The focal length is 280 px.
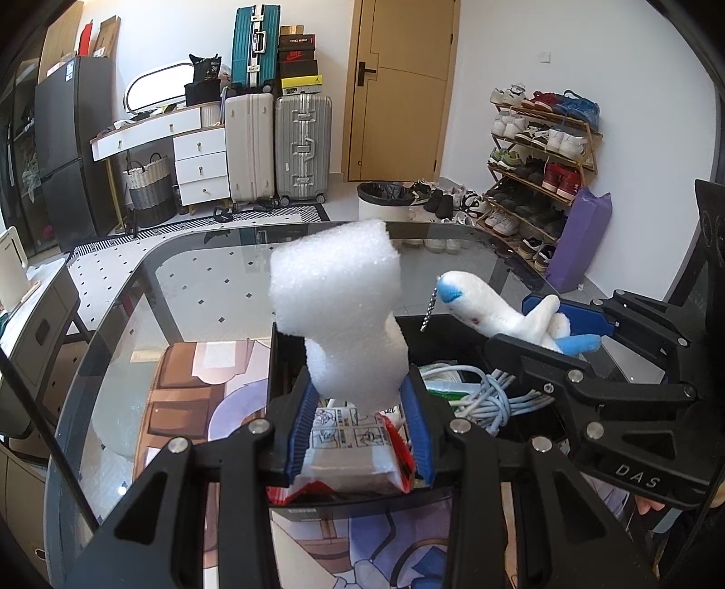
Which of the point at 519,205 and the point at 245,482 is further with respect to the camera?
the point at 519,205

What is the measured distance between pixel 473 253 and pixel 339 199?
59.41 inches

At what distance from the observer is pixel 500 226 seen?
5.232 feet

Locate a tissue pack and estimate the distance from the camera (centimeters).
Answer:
[354, 449], 11.3 centimeters

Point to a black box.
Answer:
[283, 363]

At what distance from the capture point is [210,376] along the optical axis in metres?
0.219

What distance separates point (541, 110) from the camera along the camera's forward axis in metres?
0.953

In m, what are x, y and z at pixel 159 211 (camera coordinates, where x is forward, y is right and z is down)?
(1.430, -1.348, -0.596)

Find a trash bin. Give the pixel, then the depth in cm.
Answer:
(385, 201), 108.4 cm

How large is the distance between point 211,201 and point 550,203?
212.3cm

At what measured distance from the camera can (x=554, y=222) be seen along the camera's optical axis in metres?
1.191

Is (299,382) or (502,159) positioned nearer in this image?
(299,382)

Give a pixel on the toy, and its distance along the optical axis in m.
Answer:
[503, 315], 0.123 m

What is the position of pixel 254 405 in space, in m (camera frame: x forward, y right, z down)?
(0.204, -0.087, 0.085)

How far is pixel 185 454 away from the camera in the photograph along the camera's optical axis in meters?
0.059

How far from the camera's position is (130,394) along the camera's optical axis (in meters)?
0.187

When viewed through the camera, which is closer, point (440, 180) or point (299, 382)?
point (299, 382)

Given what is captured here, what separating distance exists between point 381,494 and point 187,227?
1801mm

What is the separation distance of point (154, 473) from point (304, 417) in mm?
55

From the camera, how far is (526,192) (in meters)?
1.400

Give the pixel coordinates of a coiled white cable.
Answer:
(490, 394)

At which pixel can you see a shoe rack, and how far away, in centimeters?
(539, 158), 121.8 centimeters

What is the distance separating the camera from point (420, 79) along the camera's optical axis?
5.708ft
